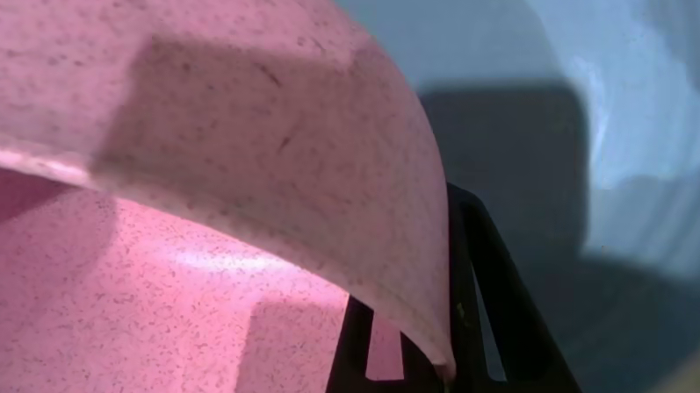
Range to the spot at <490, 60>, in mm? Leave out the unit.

158

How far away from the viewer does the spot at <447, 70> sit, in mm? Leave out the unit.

164

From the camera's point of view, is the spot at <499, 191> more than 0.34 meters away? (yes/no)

no

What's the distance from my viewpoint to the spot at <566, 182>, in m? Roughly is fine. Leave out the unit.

0.15

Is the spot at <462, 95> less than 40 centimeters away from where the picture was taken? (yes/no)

yes

